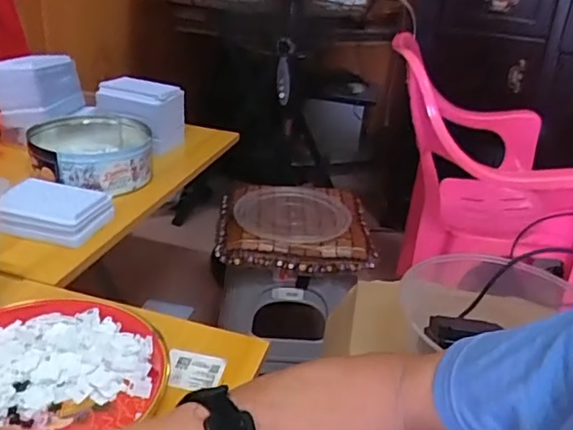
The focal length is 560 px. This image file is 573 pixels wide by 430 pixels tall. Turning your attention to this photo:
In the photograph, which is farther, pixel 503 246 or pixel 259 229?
pixel 503 246

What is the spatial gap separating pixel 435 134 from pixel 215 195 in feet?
3.03

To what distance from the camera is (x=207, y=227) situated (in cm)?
178.4

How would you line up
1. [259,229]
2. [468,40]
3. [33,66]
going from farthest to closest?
1. [468,40]
2. [259,229]
3. [33,66]

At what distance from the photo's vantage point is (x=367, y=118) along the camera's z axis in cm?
215.1

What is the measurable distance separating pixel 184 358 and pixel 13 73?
2.002ft

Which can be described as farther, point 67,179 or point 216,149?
point 216,149

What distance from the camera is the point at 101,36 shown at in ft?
5.63

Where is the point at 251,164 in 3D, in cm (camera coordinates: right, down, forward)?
(-13.0, -18.7, 209.1)

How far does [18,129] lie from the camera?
95.2 cm

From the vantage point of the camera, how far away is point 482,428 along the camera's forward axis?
1.159 feet

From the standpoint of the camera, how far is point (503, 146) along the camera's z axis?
1.47 meters

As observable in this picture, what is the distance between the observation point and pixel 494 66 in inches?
60.21

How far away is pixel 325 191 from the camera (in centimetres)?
120.8

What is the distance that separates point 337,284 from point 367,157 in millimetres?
1197

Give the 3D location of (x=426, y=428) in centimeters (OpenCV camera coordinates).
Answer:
(10.2, 15.6, 41.0)

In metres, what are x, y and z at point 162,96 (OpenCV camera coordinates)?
(-0.220, -0.210, 0.996)

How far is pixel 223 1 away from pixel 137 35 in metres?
0.53

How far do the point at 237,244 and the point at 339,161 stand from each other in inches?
47.85

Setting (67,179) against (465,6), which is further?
(465,6)

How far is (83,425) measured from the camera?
467mm

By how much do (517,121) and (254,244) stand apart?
0.82 meters

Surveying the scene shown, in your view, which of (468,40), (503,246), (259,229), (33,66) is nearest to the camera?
(33,66)
